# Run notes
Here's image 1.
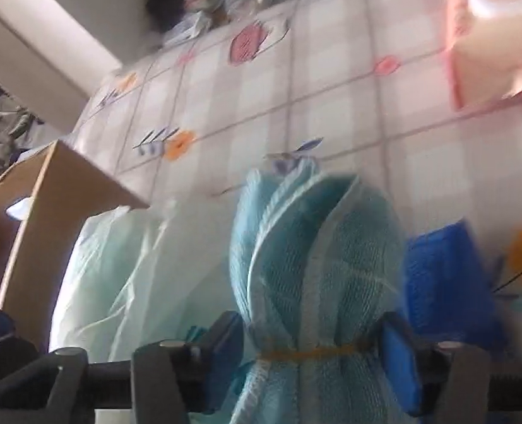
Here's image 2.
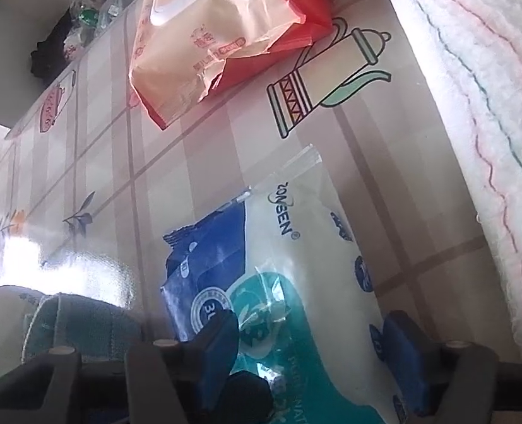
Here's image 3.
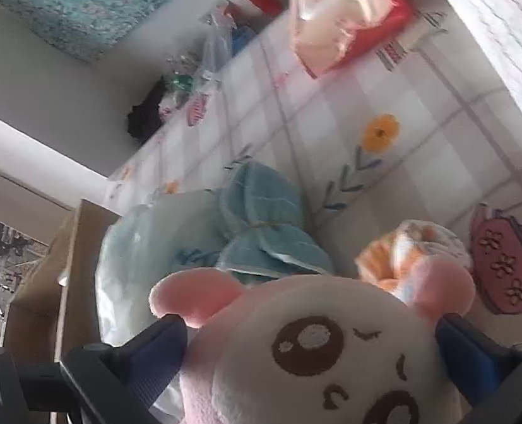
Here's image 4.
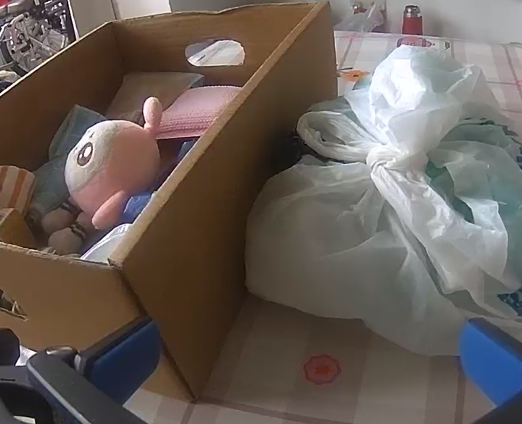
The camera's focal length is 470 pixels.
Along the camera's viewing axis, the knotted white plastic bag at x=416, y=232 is 9.4 inches out.
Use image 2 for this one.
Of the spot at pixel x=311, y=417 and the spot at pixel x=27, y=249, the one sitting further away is the spot at pixel x=27, y=249.
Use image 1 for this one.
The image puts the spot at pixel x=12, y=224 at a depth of 19.4 inches.
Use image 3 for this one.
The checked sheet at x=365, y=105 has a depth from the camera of 15.6 inches.
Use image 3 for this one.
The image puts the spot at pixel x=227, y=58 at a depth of 69.5 inches.
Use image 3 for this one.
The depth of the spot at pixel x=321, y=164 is 16.2 inches.
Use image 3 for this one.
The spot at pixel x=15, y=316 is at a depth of 25.9 inches.
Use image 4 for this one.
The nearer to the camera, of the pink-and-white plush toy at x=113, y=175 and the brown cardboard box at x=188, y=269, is the brown cardboard box.
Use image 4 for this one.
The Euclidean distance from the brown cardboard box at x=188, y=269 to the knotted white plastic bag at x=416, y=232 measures 4.7 inches.
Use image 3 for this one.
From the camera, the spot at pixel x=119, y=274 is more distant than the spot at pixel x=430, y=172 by 2.0 inches.
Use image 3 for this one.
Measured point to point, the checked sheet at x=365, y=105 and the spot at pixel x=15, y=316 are 23.6 inches apart.
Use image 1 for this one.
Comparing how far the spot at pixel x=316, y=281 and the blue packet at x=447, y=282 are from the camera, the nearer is the spot at pixel x=316, y=281.
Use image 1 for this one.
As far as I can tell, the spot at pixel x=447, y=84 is 12.3 inches from the camera.
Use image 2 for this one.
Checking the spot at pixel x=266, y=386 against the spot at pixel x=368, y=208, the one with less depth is the spot at pixel x=266, y=386.
